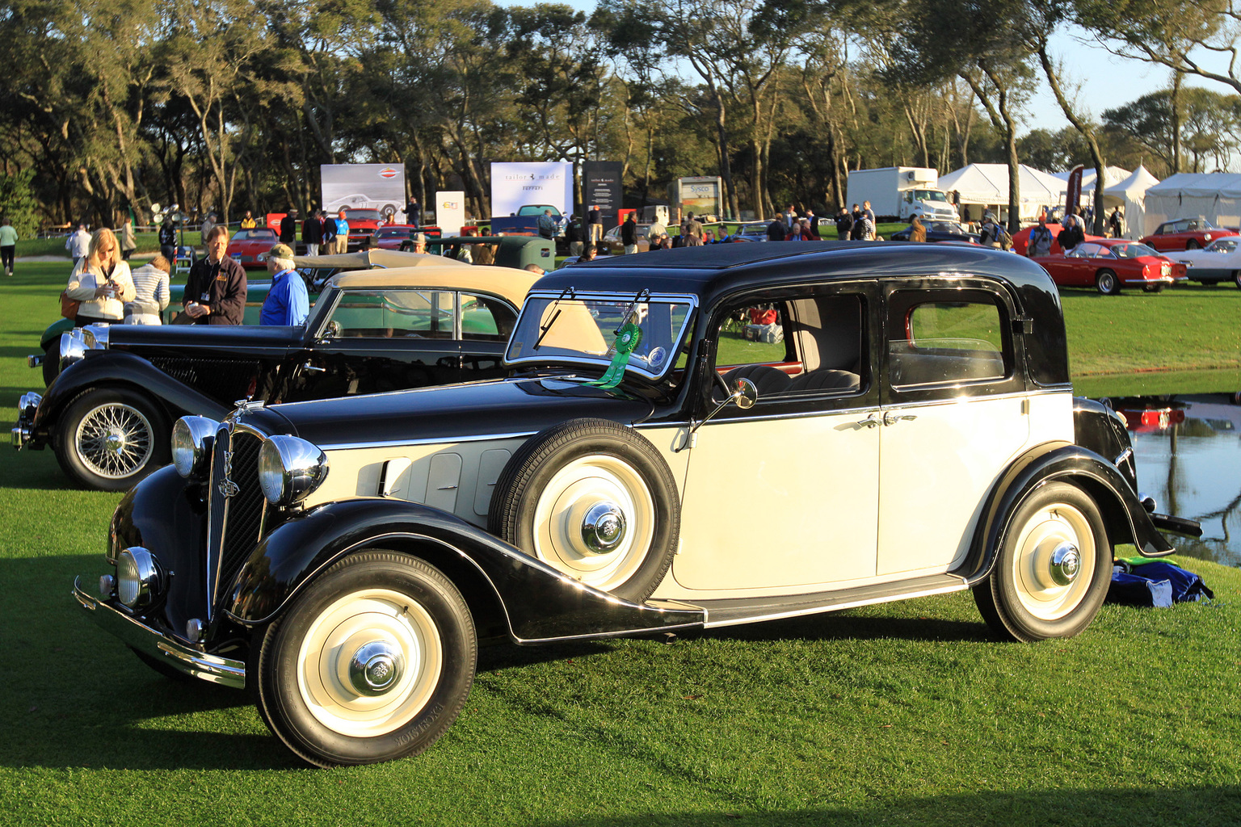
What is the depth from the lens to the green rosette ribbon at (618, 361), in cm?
457.8
